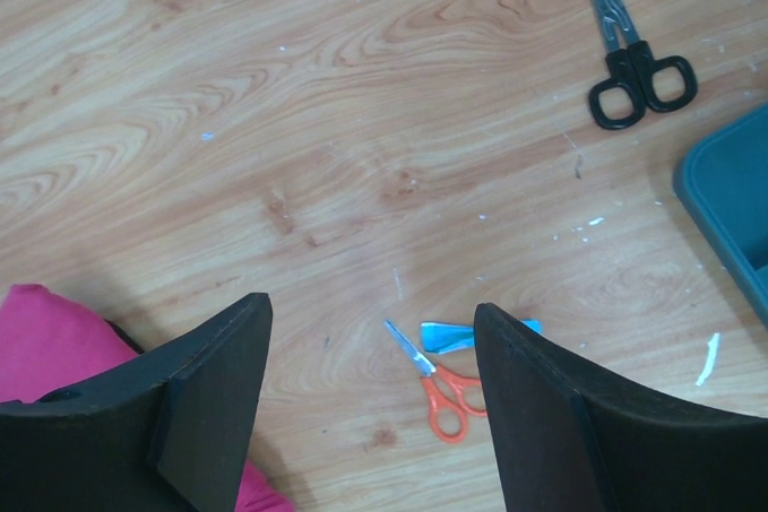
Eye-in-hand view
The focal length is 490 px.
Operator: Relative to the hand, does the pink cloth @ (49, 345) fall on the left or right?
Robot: left
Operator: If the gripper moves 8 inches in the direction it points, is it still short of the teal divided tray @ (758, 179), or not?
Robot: No
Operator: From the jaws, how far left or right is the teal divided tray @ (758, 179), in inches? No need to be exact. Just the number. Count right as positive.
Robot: +9
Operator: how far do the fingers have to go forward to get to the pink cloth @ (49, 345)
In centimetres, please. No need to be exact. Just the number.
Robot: 7
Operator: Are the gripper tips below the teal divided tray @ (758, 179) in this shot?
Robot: Yes
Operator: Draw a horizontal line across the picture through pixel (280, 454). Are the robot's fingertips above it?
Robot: Yes
